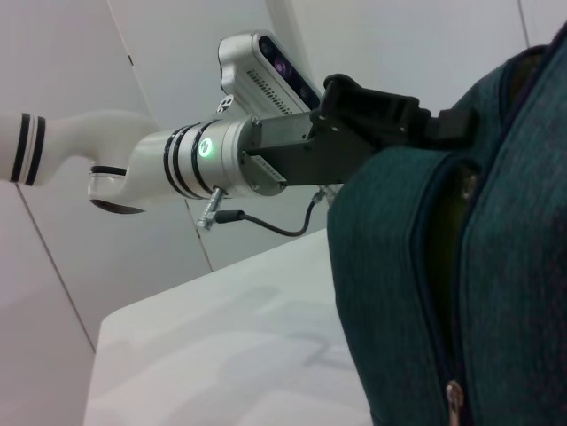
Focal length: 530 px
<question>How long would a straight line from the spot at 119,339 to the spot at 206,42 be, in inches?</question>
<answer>My estimate is 35.0 inches.</answer>
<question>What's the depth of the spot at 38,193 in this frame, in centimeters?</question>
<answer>It's about 127.2 centimeters away.</answer>
